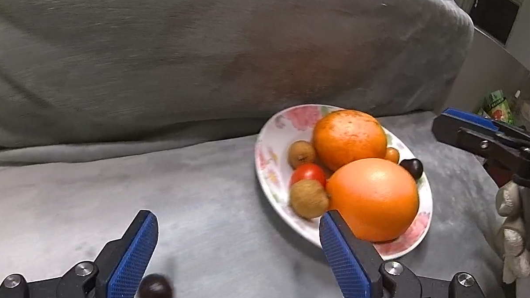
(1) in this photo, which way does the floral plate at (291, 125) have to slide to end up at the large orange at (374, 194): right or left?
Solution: right
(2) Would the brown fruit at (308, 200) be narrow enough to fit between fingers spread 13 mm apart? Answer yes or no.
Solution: no
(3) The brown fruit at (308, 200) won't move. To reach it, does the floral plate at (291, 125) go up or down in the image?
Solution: down
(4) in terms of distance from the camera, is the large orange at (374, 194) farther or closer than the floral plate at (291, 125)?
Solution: closer
